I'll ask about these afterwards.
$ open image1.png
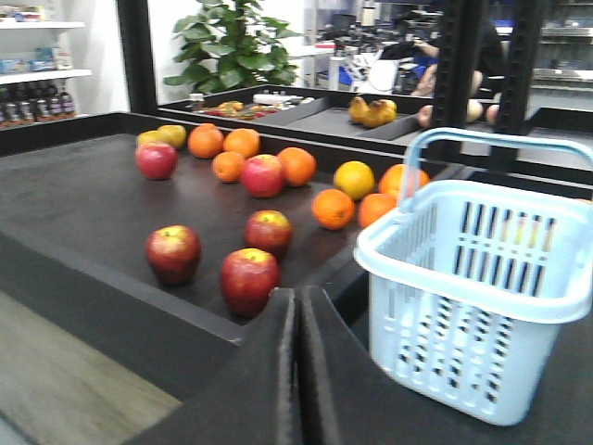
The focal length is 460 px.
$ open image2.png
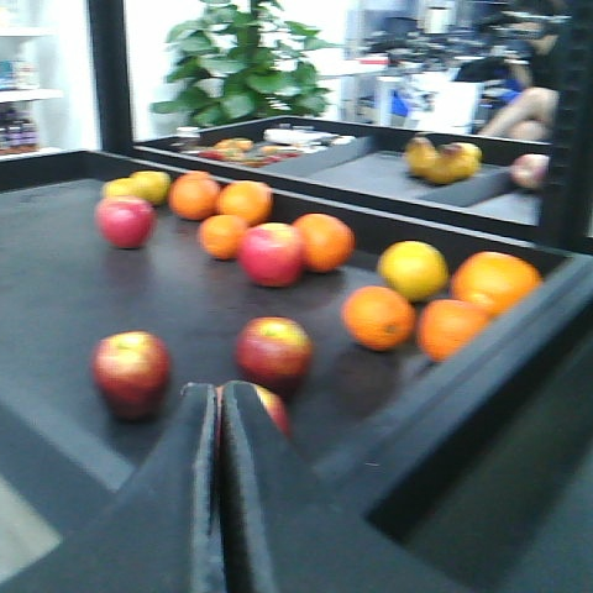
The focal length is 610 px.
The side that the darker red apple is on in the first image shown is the left.
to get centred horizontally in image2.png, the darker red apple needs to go right.
